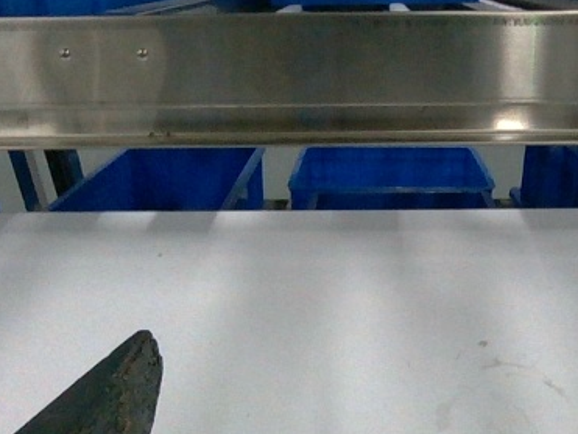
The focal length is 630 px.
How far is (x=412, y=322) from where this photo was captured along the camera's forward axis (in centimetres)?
42.4

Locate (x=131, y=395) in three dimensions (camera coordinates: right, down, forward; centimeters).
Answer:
(-2.2, 2.5, 9.2)

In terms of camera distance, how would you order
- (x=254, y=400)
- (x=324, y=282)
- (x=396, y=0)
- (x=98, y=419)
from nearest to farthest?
1. (x=98, y=419)
2. (x=254, y=400)
3. (x=324, y=282)
4. (x=396, y=0)

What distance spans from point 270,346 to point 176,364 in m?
0.059

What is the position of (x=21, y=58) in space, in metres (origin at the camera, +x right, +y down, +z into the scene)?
(-0.191, -0.115, 0.479)

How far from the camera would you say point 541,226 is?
515 millimetres

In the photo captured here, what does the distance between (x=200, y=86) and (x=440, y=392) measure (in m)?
0.278

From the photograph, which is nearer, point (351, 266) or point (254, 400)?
point (254, 400)

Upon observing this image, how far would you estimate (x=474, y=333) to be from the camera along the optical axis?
0.408m

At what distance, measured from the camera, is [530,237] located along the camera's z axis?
0.502 m

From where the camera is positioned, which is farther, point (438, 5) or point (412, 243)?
point (438, 5)

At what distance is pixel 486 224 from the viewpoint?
20.61 inches

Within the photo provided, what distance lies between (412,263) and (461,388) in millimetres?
134

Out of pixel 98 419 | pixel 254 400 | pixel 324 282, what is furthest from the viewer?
pixel 324 282

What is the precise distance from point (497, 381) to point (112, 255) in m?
0.315

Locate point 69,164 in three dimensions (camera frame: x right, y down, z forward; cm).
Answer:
(-47.2, -11.6, 143.9)

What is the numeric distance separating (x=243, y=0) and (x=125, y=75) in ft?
1.522

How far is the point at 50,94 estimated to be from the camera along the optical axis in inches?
19.33

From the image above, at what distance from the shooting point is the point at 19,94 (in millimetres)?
493

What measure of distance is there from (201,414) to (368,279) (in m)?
0.162

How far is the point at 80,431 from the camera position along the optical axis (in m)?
0.080

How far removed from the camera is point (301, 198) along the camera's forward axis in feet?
4.092
